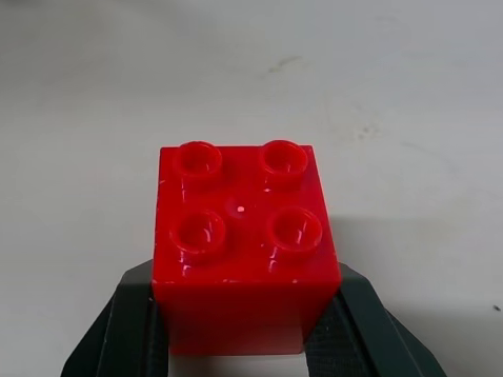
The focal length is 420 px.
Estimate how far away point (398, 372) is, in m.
0.060
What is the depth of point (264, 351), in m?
0.087
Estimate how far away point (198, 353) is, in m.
0.087
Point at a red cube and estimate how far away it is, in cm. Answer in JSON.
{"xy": [245, 281], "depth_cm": 6.9}
